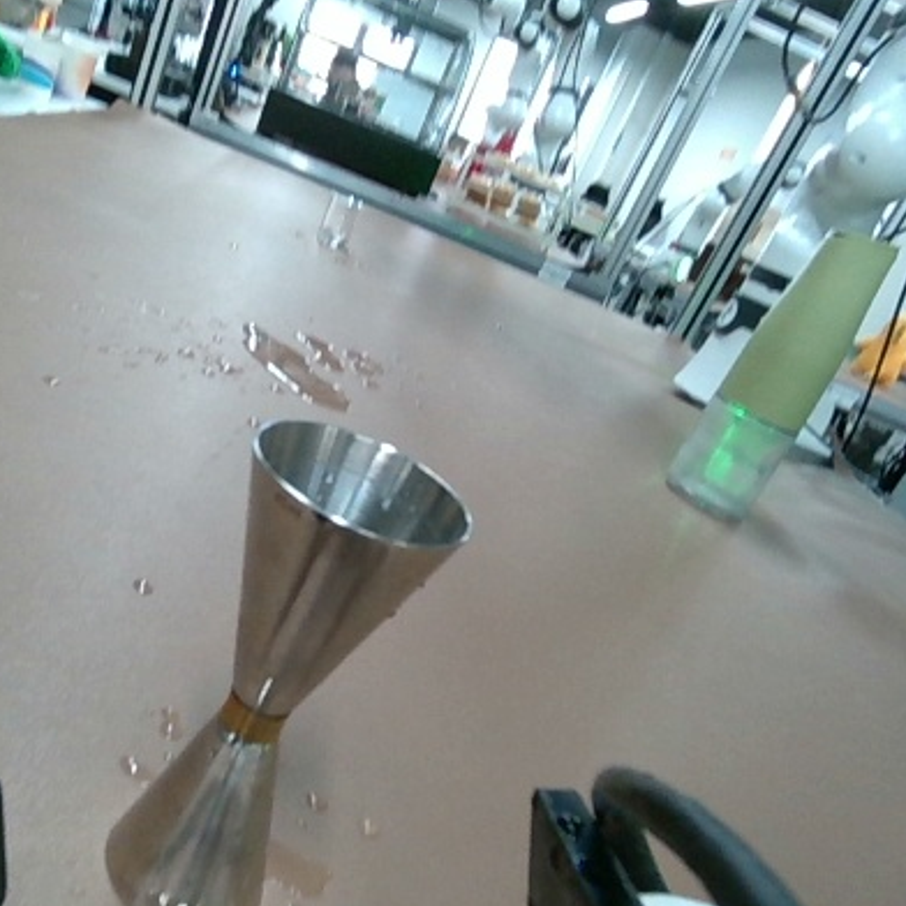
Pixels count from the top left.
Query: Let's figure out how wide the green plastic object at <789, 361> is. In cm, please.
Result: 6.3 cm
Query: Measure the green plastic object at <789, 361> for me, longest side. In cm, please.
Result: 15.0 cm
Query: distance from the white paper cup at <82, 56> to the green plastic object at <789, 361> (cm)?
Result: 133.0 cm
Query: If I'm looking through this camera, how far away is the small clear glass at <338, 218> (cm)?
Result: 144.3 cm
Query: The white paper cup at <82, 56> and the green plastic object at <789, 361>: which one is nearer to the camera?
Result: the green plastic object
